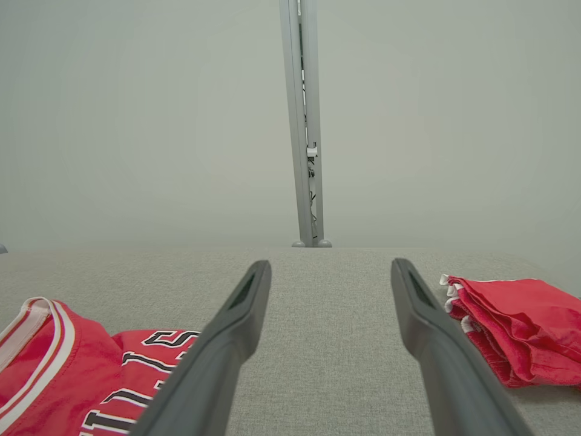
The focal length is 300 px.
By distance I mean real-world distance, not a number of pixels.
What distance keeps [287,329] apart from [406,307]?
262 mm

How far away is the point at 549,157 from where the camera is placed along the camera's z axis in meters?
0.63

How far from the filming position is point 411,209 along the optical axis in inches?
29.34

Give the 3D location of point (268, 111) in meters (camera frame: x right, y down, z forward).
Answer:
(-0.050, -0.249, 0.733)

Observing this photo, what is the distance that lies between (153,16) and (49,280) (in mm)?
580

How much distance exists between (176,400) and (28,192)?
1.13 meters

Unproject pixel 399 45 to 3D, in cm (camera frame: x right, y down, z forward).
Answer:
(23.3, -36.8, 63.5)

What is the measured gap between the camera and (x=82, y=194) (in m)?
0.90

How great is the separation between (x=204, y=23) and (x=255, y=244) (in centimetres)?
52.7

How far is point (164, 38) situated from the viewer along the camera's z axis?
2.362ft

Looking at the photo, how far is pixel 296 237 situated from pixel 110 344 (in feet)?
1.92

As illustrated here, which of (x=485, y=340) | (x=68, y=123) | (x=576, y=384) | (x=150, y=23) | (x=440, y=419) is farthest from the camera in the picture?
(x=68, y=123)

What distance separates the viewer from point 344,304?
0.36 metres

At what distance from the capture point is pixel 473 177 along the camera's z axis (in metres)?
0.69

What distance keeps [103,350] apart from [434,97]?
0.73 metres

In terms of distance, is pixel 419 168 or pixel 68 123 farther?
pixel 68 123

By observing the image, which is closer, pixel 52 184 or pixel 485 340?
pixel 485 340

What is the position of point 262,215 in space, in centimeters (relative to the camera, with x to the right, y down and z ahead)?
(-7.3, -0.8, 82.5)

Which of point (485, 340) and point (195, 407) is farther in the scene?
point (485, 340)

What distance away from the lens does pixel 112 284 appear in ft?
1.51

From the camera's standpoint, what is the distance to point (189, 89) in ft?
2.45

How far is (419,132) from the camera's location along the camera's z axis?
2.234ft

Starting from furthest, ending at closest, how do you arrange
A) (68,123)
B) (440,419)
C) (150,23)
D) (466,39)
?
(68,123), (150,23), (466,39), (440,419)
